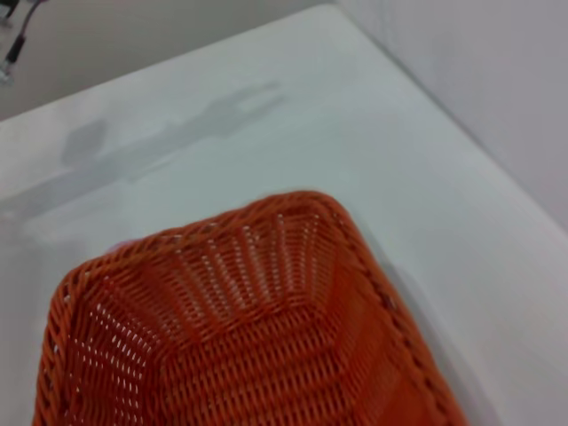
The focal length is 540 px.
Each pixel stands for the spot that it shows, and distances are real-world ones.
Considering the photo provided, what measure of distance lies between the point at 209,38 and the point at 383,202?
45.2 cm

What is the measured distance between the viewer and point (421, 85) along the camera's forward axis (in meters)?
0.548

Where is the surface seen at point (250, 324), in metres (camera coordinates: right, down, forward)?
(-0.030, 0.084, 0.410)

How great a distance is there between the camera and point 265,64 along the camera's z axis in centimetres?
67.8

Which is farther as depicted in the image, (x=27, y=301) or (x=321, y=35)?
(x=321, y=35)

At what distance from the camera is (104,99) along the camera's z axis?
700mm

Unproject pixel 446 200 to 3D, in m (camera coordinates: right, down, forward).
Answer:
(0.134, -0.012, 0.460)

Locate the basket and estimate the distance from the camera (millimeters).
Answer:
(249, 337), 402 millimeters

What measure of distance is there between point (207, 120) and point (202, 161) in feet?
0.241

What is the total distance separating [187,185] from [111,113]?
0.665ft

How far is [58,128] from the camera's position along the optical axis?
2.201 feet

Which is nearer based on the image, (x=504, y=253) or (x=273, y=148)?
(x=504, y=253)

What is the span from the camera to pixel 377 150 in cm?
52.1

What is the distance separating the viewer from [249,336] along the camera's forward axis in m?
0.402

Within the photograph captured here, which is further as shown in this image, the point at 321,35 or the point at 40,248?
the point at 321,35

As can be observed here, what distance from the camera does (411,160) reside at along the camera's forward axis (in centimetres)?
50.1

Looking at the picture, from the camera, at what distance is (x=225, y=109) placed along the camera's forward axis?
2.050 feet

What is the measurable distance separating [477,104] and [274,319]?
0.242m
